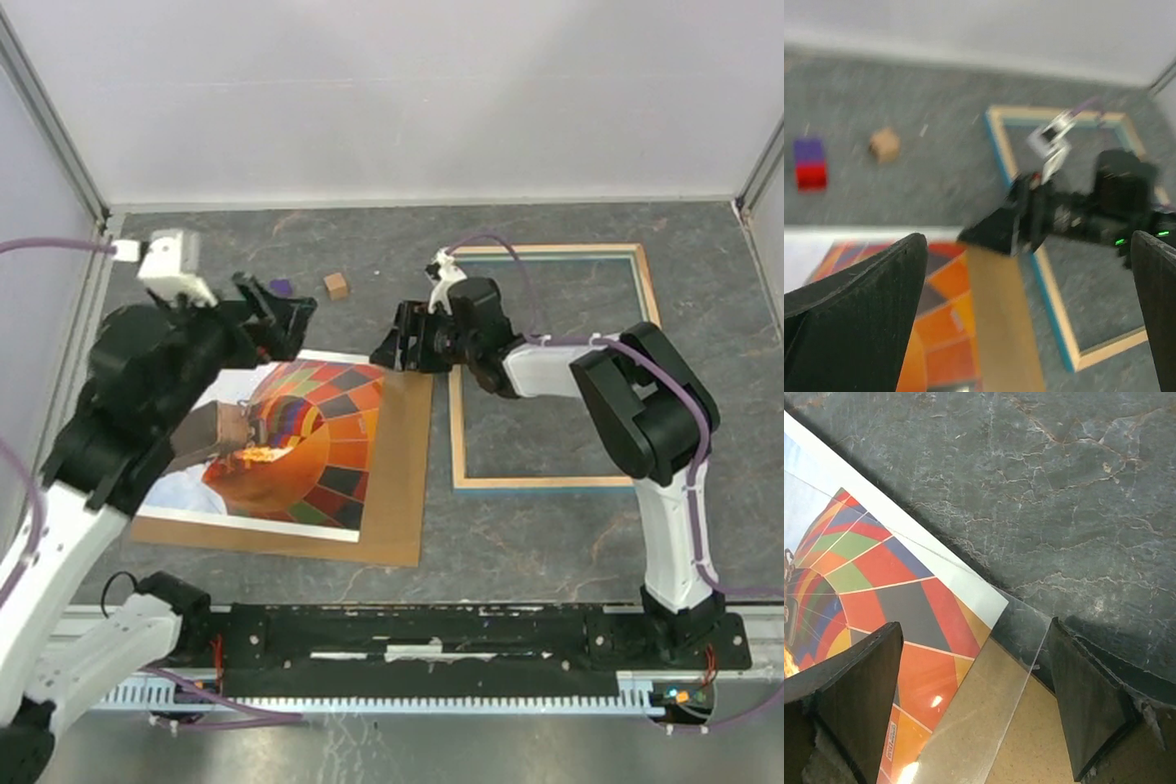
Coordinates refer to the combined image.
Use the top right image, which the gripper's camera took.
### The purple-and-red block at (x=809, y=162), length end to end in cm?
approximately 6.5 cm

### Estimate depth: the purple-and-red block at (x=809, y=162). In cm, please.
approximately 42.3 cm

